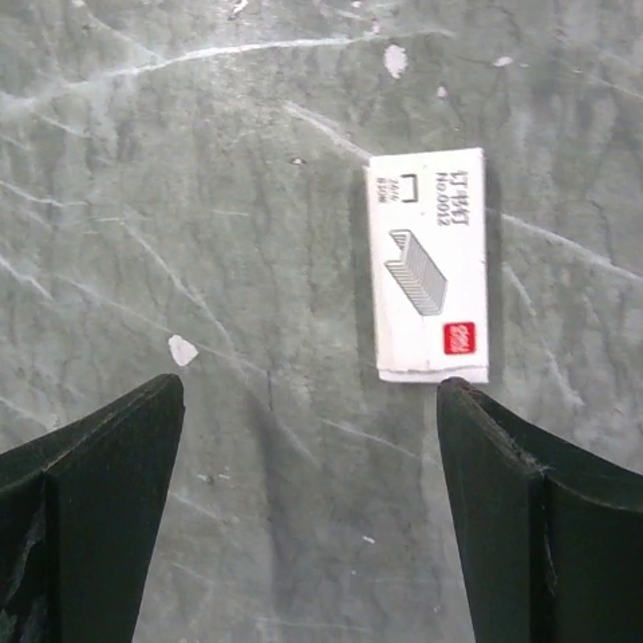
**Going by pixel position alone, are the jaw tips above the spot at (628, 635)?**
yes

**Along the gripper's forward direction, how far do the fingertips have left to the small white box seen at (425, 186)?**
3.7 cm

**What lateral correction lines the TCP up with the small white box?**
right 2.9 cm

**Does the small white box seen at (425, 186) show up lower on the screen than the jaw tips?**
no

